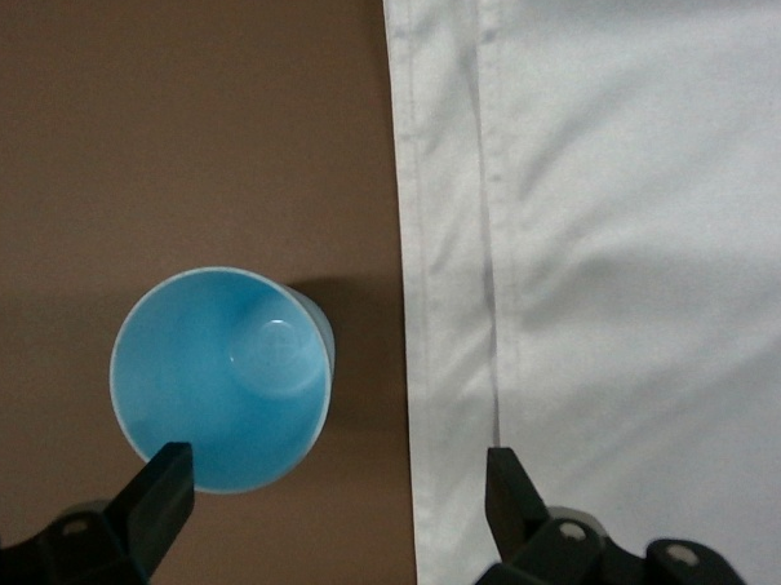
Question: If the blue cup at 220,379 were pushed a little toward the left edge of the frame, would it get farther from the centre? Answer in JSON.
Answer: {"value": "yes"}

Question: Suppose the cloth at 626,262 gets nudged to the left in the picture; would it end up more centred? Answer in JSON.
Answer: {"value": "yes"}

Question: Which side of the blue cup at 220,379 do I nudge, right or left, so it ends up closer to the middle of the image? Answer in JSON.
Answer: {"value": "left"}

